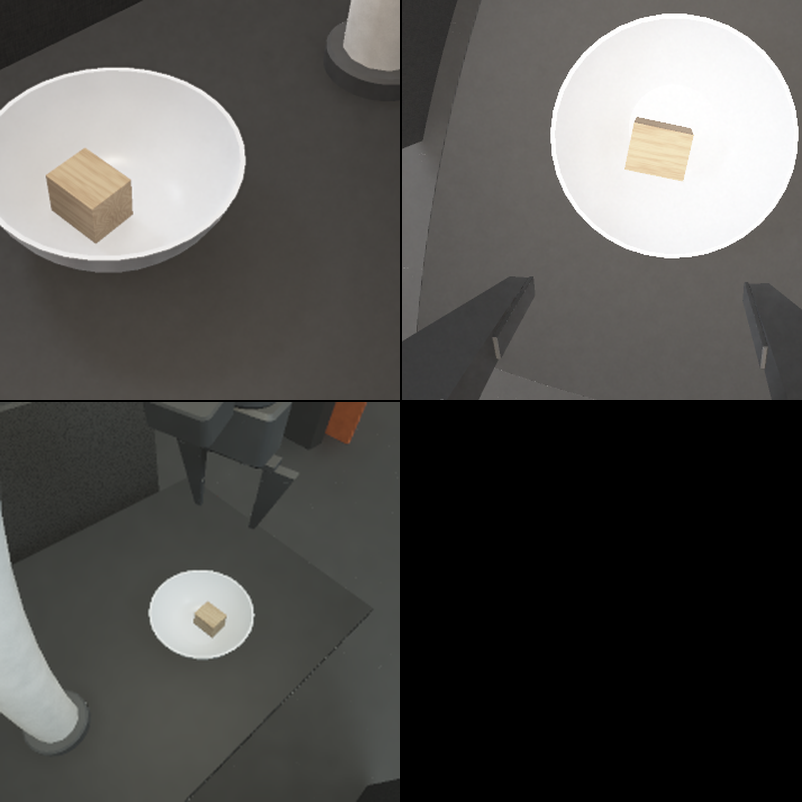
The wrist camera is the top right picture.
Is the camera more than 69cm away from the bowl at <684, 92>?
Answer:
Nope
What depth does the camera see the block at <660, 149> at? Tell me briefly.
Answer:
Estimated at 34cm.
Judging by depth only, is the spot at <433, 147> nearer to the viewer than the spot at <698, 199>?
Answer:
Nope
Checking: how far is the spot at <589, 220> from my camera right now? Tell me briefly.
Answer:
Around 35cm.
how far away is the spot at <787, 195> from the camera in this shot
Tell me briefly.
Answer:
Around 38cm.
